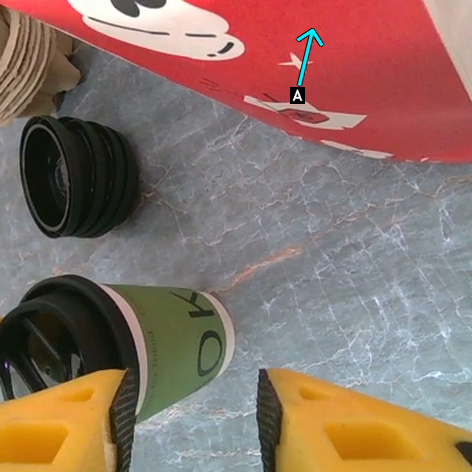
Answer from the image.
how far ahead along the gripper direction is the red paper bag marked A ~2.7 centimetres
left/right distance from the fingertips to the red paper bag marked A 2.2 centimetres right
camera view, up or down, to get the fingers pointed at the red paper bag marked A Up
